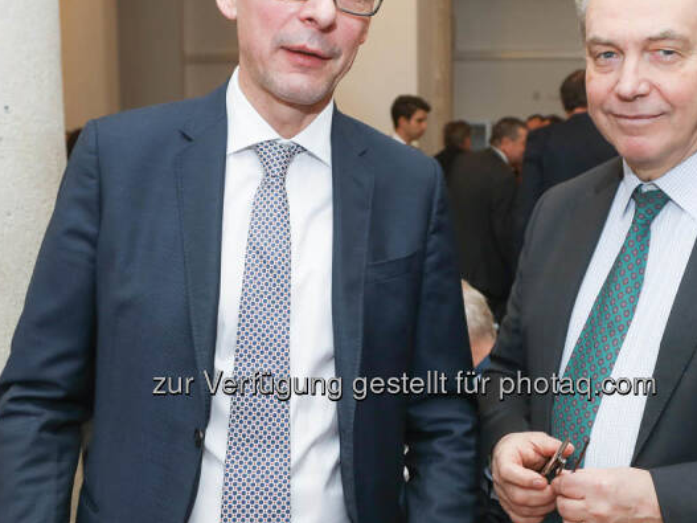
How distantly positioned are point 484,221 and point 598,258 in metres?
5.20

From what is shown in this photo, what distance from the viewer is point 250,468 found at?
1413 millimetres

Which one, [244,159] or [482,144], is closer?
[244,159]

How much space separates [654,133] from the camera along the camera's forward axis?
1492 millimetres

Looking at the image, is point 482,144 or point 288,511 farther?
point 482,144

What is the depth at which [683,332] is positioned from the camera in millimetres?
1423

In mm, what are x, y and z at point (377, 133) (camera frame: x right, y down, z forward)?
(49, -214, 1691)

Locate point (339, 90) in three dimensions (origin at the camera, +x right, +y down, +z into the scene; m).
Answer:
(-0.07, -1.37, 8.19)

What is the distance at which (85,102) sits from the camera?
9.17 metres

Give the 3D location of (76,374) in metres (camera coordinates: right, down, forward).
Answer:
(-0.38, 0.16, 1.44)

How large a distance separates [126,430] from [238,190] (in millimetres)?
382

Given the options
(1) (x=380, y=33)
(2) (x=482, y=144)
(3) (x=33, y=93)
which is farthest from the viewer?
(2) (x=482, y=144)

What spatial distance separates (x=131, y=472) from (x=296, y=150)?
0.52m

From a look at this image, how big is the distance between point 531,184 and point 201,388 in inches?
179

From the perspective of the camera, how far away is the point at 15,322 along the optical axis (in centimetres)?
203

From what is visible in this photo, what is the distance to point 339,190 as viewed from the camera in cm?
152

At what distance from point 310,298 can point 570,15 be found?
36.9 ft

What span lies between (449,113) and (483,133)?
7.92 feet

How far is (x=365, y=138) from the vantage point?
1599mm

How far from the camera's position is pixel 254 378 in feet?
4.68

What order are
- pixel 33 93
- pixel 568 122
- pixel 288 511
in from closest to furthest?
pixel 288 511
pixel 33 93
pixel 568 122

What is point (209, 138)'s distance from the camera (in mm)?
1518

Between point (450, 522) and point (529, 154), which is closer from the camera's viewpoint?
point (450, 522)
